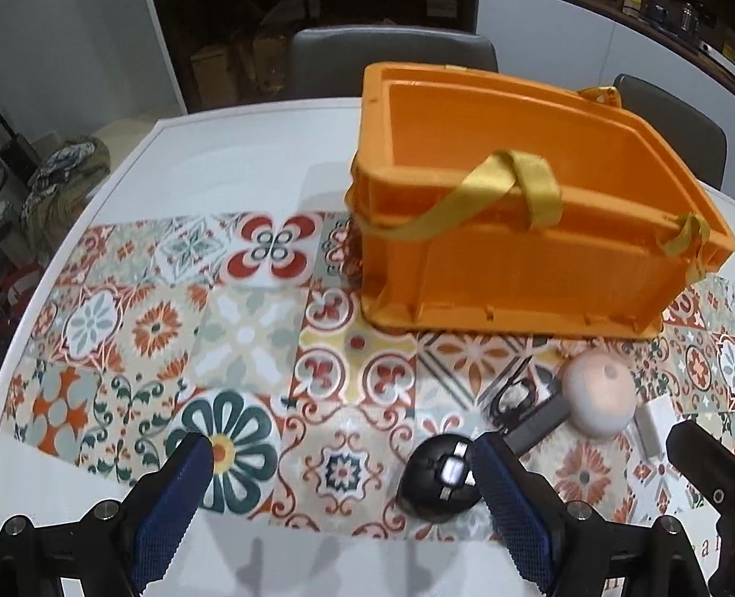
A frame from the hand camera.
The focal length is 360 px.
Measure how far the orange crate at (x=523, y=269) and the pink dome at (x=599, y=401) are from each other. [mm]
I get 113 millimetres.
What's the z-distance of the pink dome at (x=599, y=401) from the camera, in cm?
21.7 centimetres.
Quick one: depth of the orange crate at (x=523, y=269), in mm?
It's 230 millimetres away.
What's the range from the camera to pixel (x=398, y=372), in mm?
It's roughly 266 millimetres from the lens.
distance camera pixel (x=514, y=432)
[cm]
That's 21.1 centimetres.
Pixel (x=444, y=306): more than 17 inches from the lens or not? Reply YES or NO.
NO
